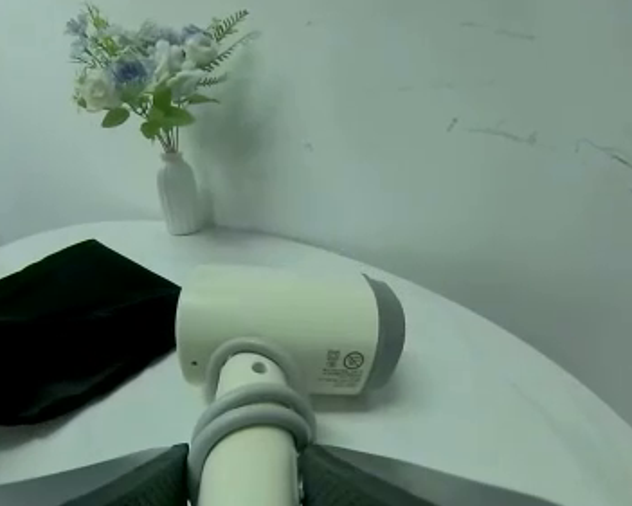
What's the straight distance from point column 483, row 234 over to the hair dryer at column 285, row 330 (m)? approximately 0.281 m
Quick one: point column 90, row 177 nearer the lens than the hair dryer at column 285, row 330? nope
Distance of point column 285, row 98 from the lens (m)? approximately 0.337 m
distance camera point column 393, row 207
Use m. approximately 0.336 m
